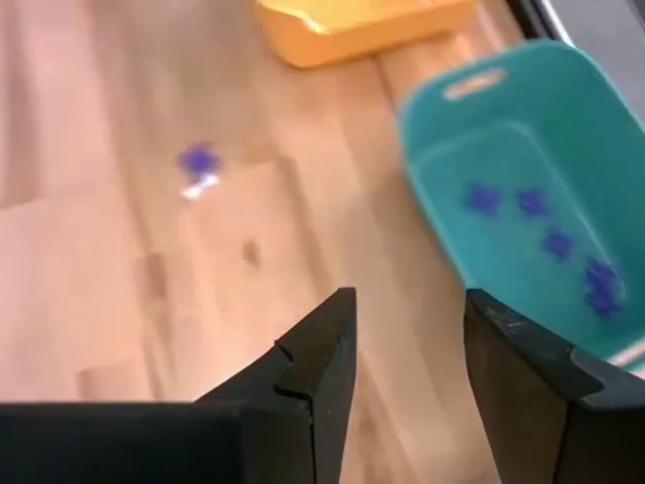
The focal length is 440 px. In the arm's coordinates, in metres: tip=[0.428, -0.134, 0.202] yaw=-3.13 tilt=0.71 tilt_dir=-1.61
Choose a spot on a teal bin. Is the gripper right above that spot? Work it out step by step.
Teal bin: pixel (582, 256)
Spot straight below the gripper: (378, 368)
Gap right in the image ≈ 0.153 m
Gap up in the image ≈ 0.081 m
Image right, in the arm's axes = (cos(yaw), sin(yaw)) = (cos(-3.13), sin(-3.13)) = (-1.000, -0.012)
Image up, in the arm's axes = (-sin(yaw), cos(yaw)) = (0.012, -1.000)
Move = gap right × image right + gap up × image up = 0.153 × (-1.000, -0.012) + 0.081 × (0.012, -1.000) = (-0.152, -0.083) m
Target = tip + move = (0.428, -0.134) + (-0.152, -0.083) = (0.276, -0.217) m
Distance to move = √((-0.152)² + (-0.083)²) = 0.173 m
Lined up (within 0.02 m)? 0.173 ≥ 0.02, so no
